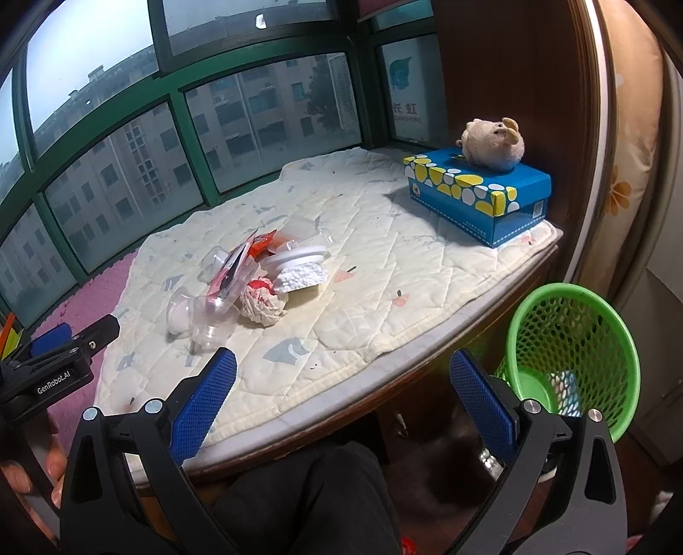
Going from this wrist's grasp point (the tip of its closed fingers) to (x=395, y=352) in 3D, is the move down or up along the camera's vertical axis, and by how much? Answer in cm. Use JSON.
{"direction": "down", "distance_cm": 4.2}

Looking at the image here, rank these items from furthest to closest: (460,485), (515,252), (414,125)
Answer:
(414,125) > (460,485) > (515,252)

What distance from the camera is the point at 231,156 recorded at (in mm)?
729

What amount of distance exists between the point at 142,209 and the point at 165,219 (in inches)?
3.73

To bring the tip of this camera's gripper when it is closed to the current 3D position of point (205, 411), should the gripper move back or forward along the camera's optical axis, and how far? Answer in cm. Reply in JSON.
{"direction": "back", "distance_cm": 5.4}

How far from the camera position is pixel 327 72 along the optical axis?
704mm

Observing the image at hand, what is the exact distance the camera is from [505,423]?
59 mm

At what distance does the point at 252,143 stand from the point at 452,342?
2.634 feet

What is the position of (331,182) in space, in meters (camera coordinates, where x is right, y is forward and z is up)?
(-0.033, 0.659, 0.245)

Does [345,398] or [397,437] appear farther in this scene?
[397,437]

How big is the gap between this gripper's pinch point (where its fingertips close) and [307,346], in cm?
15.9

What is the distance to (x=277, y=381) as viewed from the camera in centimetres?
25.0

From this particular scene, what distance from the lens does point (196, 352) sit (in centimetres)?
30.1

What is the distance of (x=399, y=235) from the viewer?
1.338 feet

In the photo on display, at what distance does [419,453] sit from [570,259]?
631mm

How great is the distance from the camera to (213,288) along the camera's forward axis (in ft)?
0.967

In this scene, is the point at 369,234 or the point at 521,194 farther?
the point at 369,234

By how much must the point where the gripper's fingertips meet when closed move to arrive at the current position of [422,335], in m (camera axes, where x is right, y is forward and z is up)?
(0.083, 0.138, -0.027)

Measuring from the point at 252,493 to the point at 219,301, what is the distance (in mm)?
268

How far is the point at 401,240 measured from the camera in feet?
1.297

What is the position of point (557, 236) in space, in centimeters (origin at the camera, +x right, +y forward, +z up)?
(36.0, 33.2, 6.6)

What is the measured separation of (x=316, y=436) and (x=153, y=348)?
0.285 meters

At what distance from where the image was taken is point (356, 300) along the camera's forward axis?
0.318 m

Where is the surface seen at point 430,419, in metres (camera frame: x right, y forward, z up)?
(0.182, 0.474, -0.304)

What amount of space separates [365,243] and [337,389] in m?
0.237

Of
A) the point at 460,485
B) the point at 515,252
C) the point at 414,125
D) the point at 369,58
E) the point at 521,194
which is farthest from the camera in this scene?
the point at 414,125
